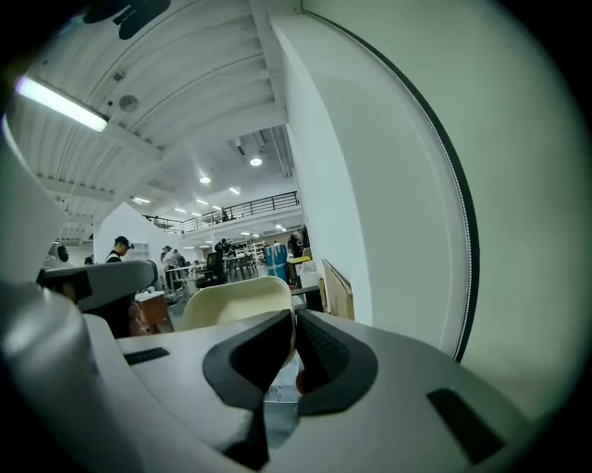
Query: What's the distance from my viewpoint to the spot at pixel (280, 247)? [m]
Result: 2.914 meters
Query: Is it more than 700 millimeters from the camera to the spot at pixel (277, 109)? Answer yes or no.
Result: yes
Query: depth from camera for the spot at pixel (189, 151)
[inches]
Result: 58.7 inches
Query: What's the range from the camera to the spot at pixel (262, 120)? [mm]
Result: 1432 millimeters
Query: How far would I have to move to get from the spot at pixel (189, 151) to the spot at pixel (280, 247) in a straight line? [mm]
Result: 2342 millimeters
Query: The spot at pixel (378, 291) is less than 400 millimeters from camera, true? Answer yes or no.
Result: yes
